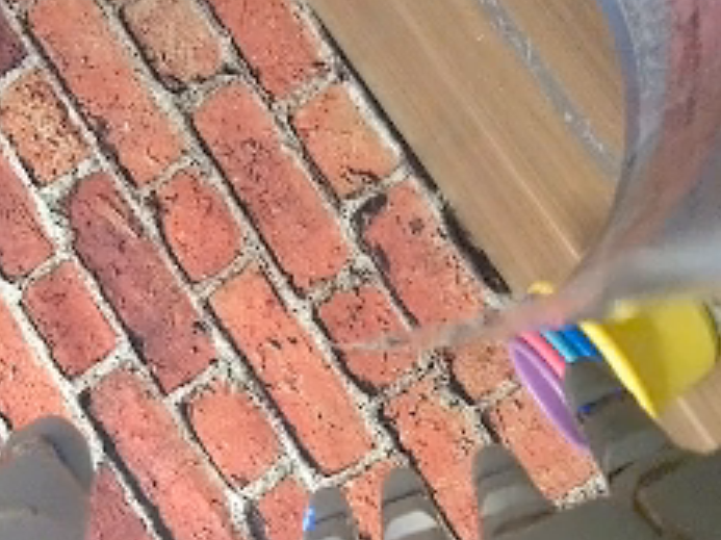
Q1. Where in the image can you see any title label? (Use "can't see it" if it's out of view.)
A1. can't see it

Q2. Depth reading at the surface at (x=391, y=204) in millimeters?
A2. As far as I can tell, the surface at (x=391, y=204) is 595 millimetres from the camera.

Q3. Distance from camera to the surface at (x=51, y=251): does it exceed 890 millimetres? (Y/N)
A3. N

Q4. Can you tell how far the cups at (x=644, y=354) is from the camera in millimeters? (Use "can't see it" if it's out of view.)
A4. The image puts the cups at (x=644, y=354) at a depth of 327 millimetres.

